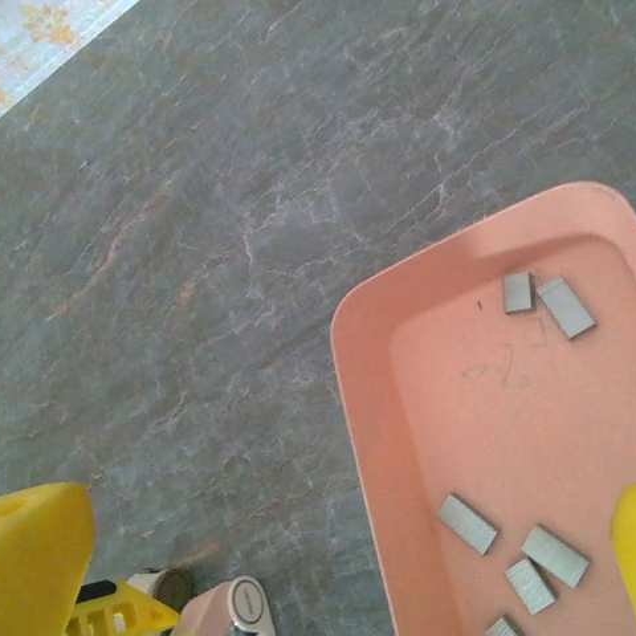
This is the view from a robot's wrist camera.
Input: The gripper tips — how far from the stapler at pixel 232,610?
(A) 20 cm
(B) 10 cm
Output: (A)
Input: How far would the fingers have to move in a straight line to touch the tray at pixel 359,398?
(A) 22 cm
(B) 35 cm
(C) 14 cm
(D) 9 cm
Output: (C)
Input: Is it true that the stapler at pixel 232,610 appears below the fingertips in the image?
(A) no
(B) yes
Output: (B)
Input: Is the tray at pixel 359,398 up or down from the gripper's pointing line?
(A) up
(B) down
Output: (B)
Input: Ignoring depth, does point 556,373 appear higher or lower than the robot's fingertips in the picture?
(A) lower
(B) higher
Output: (B)
